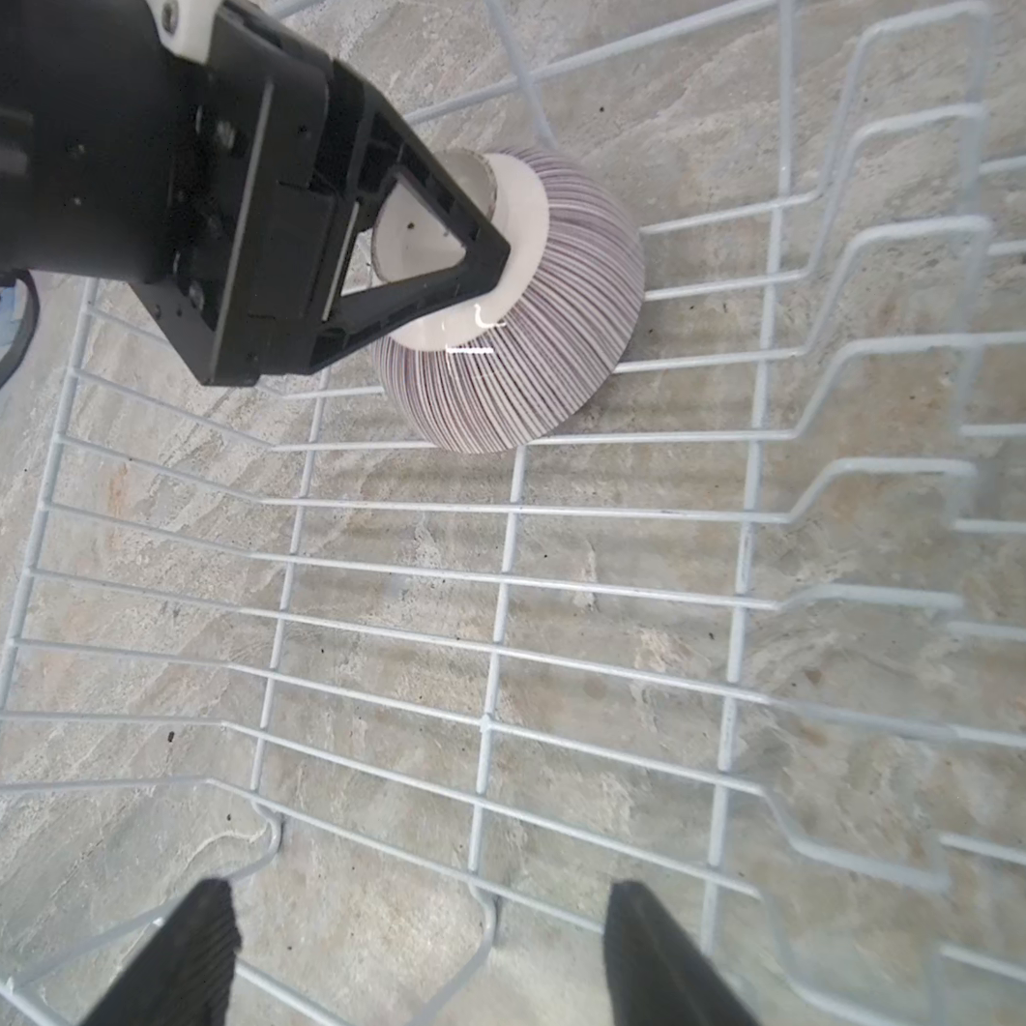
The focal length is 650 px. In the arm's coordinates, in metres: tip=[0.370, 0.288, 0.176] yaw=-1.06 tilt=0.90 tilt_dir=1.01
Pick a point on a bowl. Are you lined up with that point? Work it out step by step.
Bowl: at (535, 337)
Spot straight below the gripper: (647, 817)
Gap right in the picture ≈ -0.008 m
Gap up in the picture ≈ 0.145 m
Picture right, in the arm's axes = (cos(yaw), sin(yaw)) = (cos(-1.06), sin(-1.06)) = (0.489, -0.872)
Picture up, in the arm's axes = (-sin(yaw), cos(yaw)) = (0.872, 0.489)
Move = gap right × picture right + gap up × picture up = -0.008 × (0.489, -0.872) + 0.145 × (0.872, 0.489) = (0.123, 0.078) m
Target = tip + move = (0.370, 0.288) + (0.123, 0.078) = (0.493, 0.366) m
Length of the move = √(0.123² + 0.078²) = 0.146 m
Lined up (within 0.02 m)? 0.146 ≥ 0.02, so no
